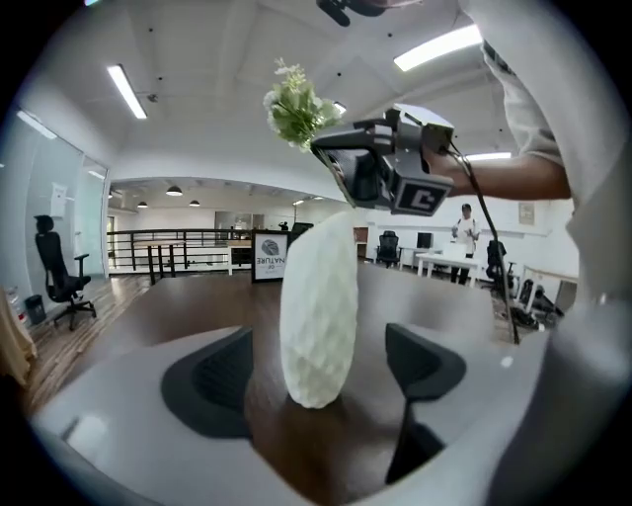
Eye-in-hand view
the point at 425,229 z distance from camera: 407.2 centimetres
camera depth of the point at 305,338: 12.1 centimetres
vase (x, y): 319,317
